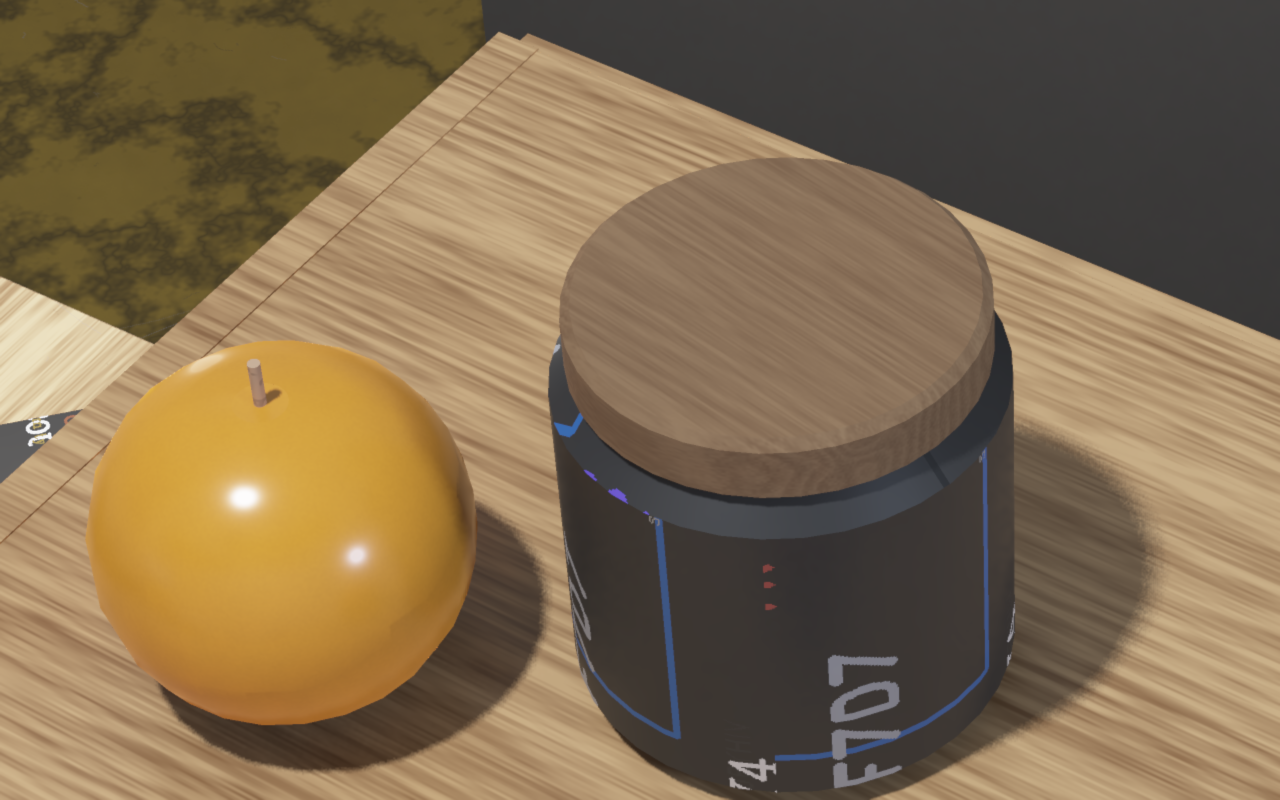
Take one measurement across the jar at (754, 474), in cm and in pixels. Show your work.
Physical span ≈ 8.4 cm
Endpoints: (557, 475), (1013, 473)
Apparent span = √((1013 − 557)² + (475 − 473)²) = 456 px
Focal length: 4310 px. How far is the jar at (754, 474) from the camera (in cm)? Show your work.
Distance = focal length × physical span / apparent span = 4310 × 8.4 / 456 = 79.4 cm
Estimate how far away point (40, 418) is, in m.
1.57
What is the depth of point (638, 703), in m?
0.81
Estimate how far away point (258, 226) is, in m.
2.73
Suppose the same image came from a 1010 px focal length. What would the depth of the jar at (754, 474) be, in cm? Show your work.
Distance = focal length × physical span / apparent span = 1010 × 8.4 / 456 = 18.6 cm
